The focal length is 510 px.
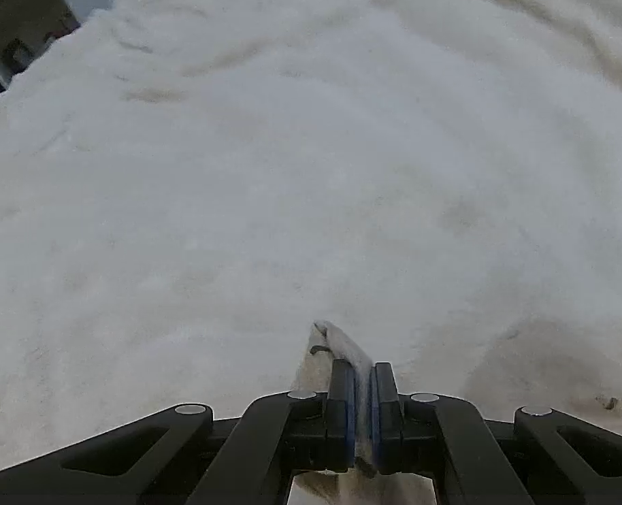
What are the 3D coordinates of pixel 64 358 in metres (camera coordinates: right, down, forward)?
(-0.202, 0.086, 0.376)

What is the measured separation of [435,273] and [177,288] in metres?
0.189

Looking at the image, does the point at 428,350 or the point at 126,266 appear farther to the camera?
the point at 126,266

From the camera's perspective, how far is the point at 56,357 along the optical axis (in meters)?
0.380

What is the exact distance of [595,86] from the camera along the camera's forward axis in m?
0.337

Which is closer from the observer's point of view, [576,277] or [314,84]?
[576,277]

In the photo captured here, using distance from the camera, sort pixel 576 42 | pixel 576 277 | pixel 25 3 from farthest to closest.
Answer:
pixel 25 3, pixel 576 42, pixel 576 277

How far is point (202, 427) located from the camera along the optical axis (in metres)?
0.088

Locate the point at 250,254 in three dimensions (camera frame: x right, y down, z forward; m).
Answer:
(-0.044, 0.002, 0.364)

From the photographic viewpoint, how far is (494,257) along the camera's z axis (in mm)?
289

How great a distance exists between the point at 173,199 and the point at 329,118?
0.151 m

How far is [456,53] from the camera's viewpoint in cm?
40.8

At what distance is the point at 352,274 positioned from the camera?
0.321 m

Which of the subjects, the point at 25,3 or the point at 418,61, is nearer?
the point at 418,61

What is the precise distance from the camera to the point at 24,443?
34.1 centimetres

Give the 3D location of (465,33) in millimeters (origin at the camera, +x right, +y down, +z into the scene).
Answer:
(137, -199, 417)

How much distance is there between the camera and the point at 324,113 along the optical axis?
16.79 inches

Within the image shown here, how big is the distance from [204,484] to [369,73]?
0.420 m

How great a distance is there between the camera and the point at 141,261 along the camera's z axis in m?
0.405

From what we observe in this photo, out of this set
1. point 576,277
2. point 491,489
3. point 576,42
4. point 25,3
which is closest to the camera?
point 491,489

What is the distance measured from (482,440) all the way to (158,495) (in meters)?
0.054

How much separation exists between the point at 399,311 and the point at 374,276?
0.104ft

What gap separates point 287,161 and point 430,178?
12.2 centimetres
